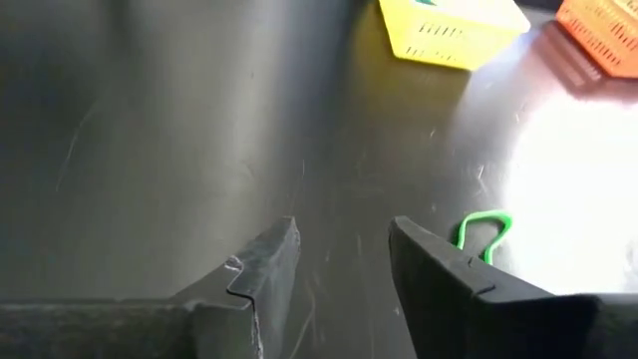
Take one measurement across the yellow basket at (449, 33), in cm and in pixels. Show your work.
Actual span ~ 11.4 cm
Edges: (389, 34), (519, 34)
Apparent span = 519 - 389 = 130 px
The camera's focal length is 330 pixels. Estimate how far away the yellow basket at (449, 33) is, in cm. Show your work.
Distance from the camera = focal length * actual span / apparent span = 330 * 11.4 / 130 = 28.9 cm
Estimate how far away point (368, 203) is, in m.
0.212
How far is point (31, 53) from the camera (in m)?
0.218
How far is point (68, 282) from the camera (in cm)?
15.1
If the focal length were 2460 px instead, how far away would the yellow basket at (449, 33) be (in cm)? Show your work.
Distance from the camera = focal length * actual span / apparent span = 2460 * 11.4 / 130 = 215.7 cm
